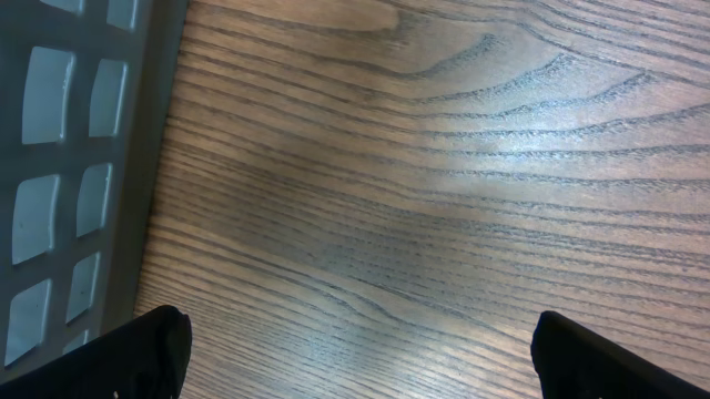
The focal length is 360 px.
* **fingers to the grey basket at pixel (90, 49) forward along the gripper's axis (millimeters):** 46
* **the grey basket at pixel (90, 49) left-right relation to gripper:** left
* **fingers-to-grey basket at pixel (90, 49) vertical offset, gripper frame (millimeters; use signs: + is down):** -66
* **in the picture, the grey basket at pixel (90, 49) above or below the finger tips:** above
